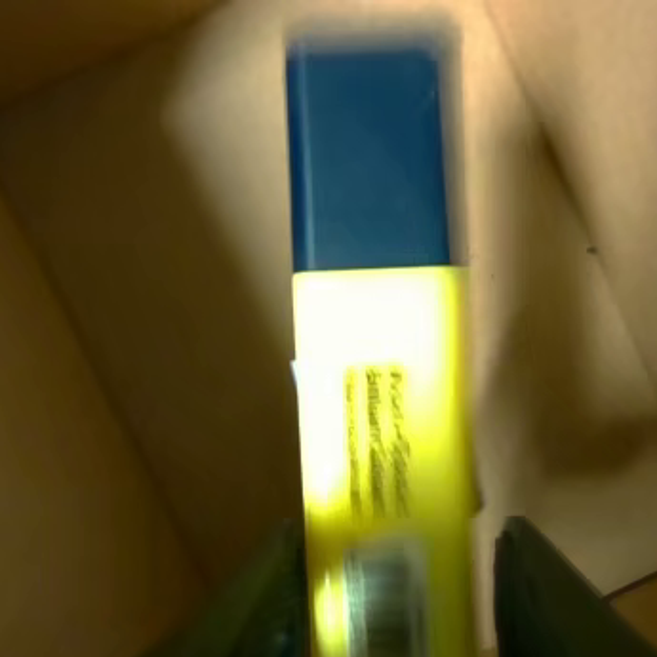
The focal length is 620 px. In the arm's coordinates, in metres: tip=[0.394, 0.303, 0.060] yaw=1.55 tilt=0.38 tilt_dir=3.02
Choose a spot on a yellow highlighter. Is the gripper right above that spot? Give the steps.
Yellow highlighter: at (389, 494)
Going straight down, the gripper lands at: (396, 566)
Offset right in the image ≈ -0.002 m
Offset up in the image ≈ 0.016 m
Image right, in the arm's axes = (cos(yaw), sin(yaw)) = (cos(1.55), sin(1.55)) = (0.021, 1.000)
Image up, in the arm's axes = (-sin(yaw), cos(yaw)) = (-1.000, 0.021)
Move = offset right × image right + offset up × image up = -0.002 × (0.021, 1.000) + 0.016 × (-1.000, 0.021) = (-0.016, -0.002) m
New position = tip + move = (0.394, 0.303) + (-0.016, -0.002) = (0.378, 0.301) m
Length of the move = √((-0.016)² + (-0.002)²) = 0.016 m
Lined up (within 0.02 m)? 0.016 < 0.02, so yes
